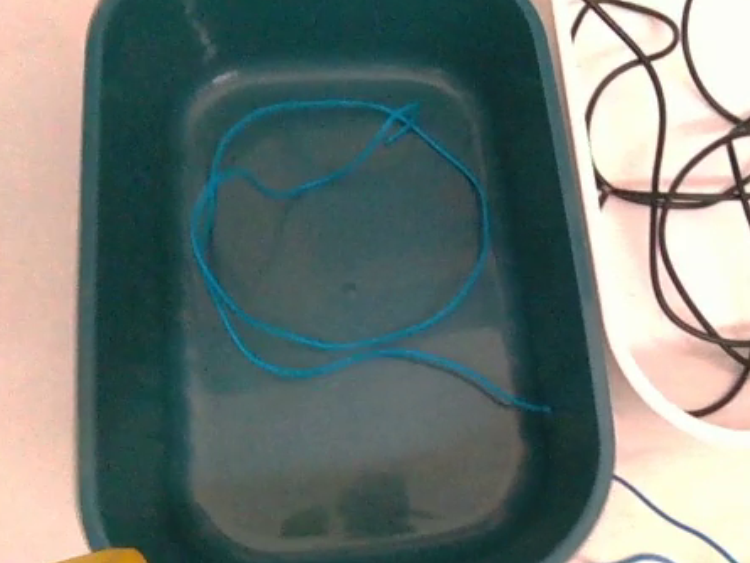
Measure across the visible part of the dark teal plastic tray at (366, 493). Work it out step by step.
Actual size ≈ 16.4 cm
Opposite edges: (82, 289), (593, 282)
Size in the image = √((593 − 82)² + (289 − 282)²) = 511 px
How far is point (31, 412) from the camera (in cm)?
25.3
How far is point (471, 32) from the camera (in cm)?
28.1
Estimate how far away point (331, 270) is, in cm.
28.1
